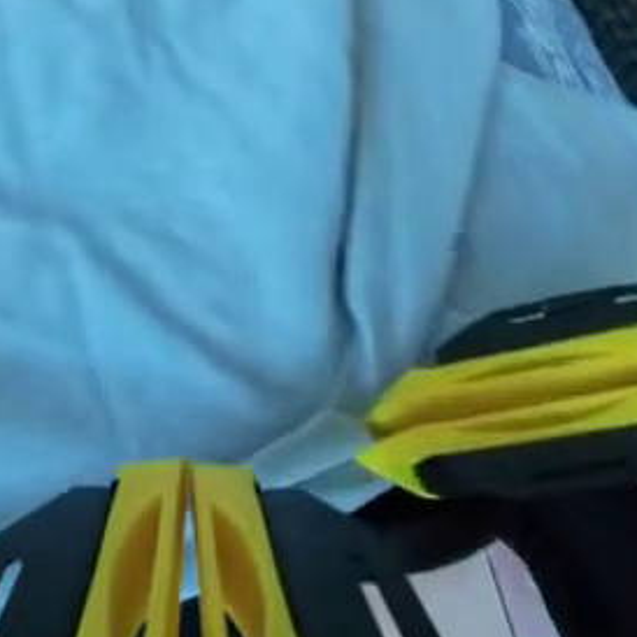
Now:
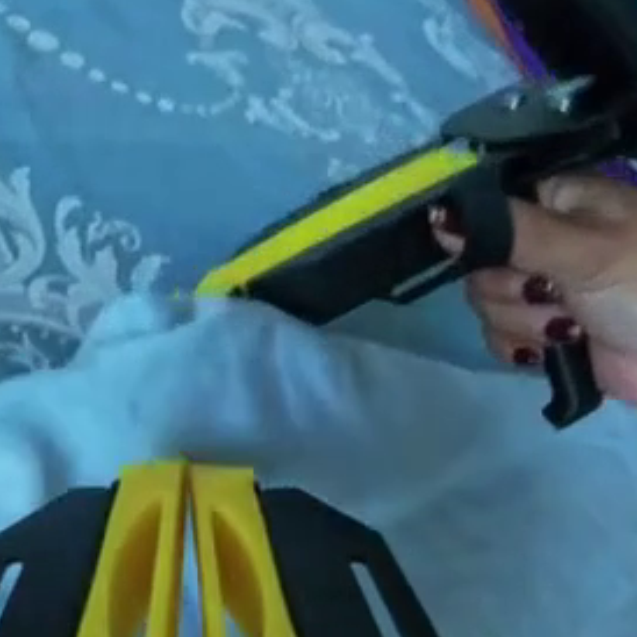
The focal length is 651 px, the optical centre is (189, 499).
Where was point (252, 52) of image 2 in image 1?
out of view
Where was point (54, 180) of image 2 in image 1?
out of view
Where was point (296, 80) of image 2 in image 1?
out of view
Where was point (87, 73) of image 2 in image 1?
out of view
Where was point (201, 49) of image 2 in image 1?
out of view
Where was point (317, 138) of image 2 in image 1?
out of view
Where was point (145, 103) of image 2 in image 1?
out of view
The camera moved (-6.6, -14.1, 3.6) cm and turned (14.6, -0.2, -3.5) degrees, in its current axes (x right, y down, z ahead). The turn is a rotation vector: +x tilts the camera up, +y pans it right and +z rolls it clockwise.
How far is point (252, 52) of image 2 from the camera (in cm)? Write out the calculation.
Match in image 1: out of view, so can't triangulate
Depth ≈ 48.0 cm
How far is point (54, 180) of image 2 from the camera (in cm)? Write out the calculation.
Match in image 1: out of view, so can't triangulate
Depth ≈ 34.3 cm
